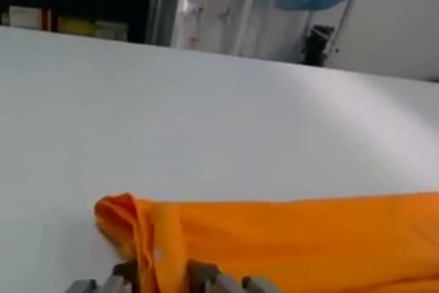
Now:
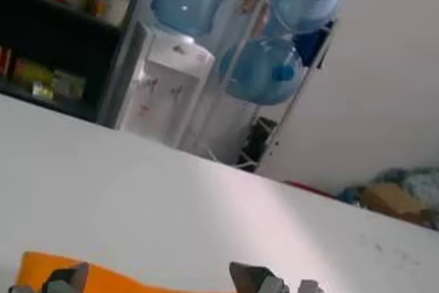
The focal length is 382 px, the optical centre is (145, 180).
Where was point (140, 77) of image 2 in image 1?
[185, 7]
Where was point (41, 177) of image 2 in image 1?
[152, 97]
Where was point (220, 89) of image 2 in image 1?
[269, 4]
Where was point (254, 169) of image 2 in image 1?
hidden
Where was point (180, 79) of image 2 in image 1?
[226, 1]
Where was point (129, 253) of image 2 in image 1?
[256, 146]
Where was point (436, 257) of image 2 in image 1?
out of view
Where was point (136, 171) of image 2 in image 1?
[230, 82]
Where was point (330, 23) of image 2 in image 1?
out of view
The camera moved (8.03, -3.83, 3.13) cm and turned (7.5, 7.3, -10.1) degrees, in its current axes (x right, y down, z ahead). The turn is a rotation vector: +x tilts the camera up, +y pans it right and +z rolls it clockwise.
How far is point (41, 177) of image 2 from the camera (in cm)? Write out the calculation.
Same point in image 1: (152, 97)
Lens distortion: small
Without the rotation = (152, 97) rotated by (-7.5, -7.3, 10.1) degrees = (114, 146)
Parallax in x = 114 - 41 = 73 px
Pixels from centre = 114 - 145 = -31 px
Depth = (focal length * move right - pixels from centre * move ahead) / parallax = (382 * 8.03 - (-31) * 3.13) / 73 = (3067.46 - (-97.03)) / 73 = 3164.49 / 73 = 43.3 cm
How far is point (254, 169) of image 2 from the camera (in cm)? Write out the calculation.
Same point in image 1: hidden, so can't triangulate
Depth ≈ 184.7 cm
